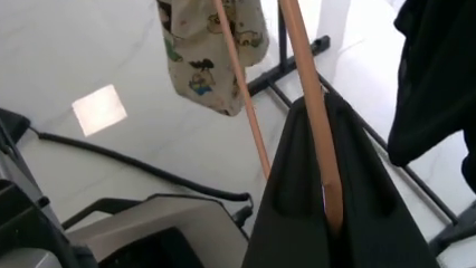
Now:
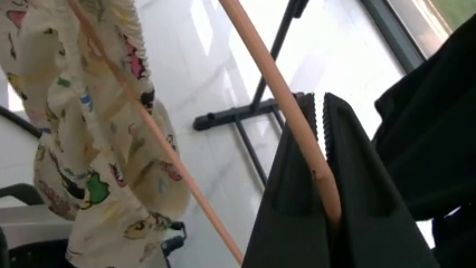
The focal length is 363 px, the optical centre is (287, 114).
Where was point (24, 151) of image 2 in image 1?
[97, 169]
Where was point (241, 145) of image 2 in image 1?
[281, 104]
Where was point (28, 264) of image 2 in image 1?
[128, 262]
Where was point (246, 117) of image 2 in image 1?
[279, 77]
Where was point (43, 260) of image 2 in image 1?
[139, 256]
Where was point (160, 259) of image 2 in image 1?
[236, 229]
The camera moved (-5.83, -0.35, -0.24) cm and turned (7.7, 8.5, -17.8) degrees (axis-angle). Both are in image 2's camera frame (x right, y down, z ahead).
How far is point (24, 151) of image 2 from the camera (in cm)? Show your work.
Same point in image 1: (97, 169)
Lens distortion: too large to triangulate
Depth ≈ 99.5 cm
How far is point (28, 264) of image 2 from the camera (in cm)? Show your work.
Same point in image 1: (128, 262)
Lens distortion: too large to triangulate
Depth ≈ 67.2 cm
